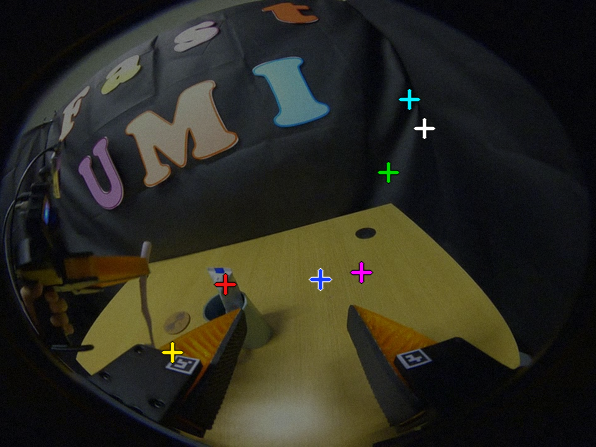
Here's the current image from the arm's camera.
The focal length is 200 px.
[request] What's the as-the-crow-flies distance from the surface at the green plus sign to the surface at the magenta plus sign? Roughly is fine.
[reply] approx. 43 cm
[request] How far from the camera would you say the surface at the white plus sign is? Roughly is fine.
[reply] approx. 52 cm
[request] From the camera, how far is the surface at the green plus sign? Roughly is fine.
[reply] approx. 60 cm
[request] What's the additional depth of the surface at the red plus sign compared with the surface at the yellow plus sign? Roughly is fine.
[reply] approx. 17 cm
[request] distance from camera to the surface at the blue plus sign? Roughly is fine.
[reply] approx. 39 cm
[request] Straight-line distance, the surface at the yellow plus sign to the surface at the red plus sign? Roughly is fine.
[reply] approx. 17 cm
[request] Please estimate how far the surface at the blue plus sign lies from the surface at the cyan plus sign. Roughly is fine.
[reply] approx. 73 cm
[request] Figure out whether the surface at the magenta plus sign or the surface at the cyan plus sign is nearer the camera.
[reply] the surface at the magenta plus sign
